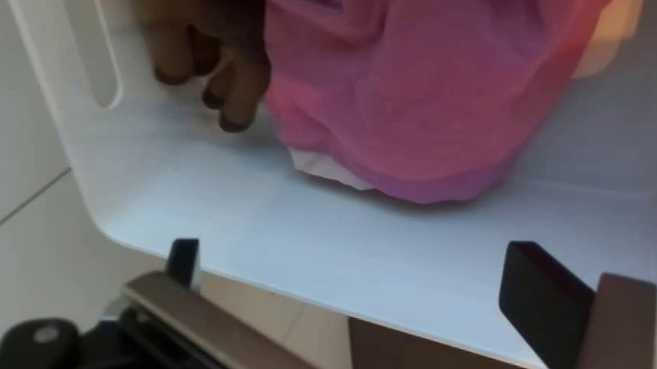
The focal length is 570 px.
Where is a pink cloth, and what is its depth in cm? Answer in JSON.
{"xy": [423, 55], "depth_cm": 31.3}
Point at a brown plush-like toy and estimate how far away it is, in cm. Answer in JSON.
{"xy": [217, 15], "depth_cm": 40.3}
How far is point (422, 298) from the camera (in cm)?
35.8
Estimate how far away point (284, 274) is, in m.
0.394
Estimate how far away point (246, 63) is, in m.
0.429
